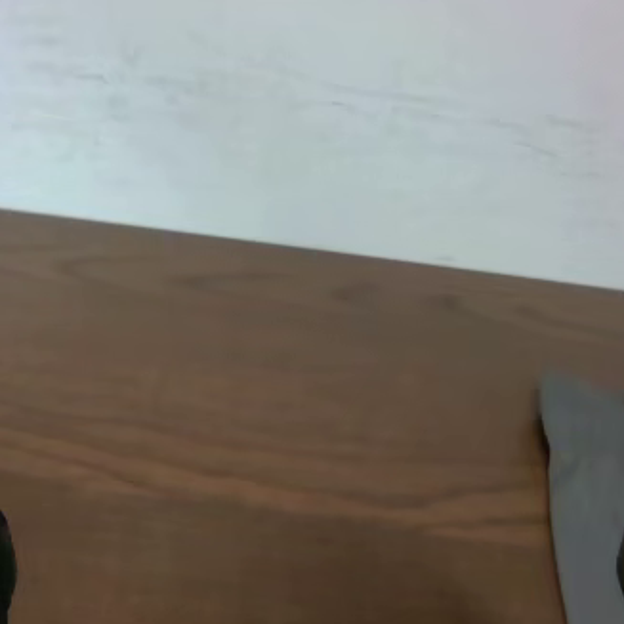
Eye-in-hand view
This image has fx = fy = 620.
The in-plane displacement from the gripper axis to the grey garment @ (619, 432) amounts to 18 cm to the right and 14 cm down.
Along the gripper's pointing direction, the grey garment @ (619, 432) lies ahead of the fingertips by 24 cm.
